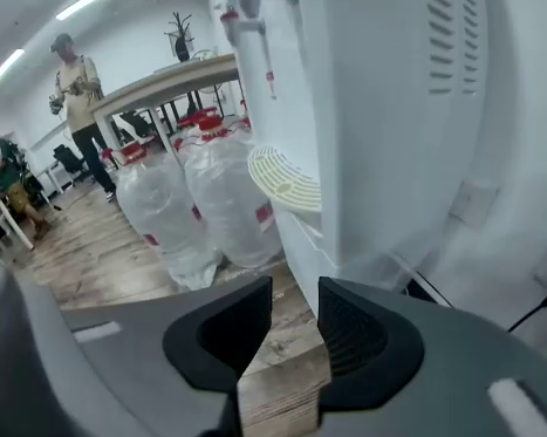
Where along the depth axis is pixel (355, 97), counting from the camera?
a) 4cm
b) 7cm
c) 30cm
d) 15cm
b
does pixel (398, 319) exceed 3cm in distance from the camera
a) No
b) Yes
b
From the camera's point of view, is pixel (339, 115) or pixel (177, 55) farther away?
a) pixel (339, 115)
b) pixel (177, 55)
b
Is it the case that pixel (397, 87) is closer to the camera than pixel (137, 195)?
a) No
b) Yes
b
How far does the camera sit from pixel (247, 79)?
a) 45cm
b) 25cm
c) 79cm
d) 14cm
b
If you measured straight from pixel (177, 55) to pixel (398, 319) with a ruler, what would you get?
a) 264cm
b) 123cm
a
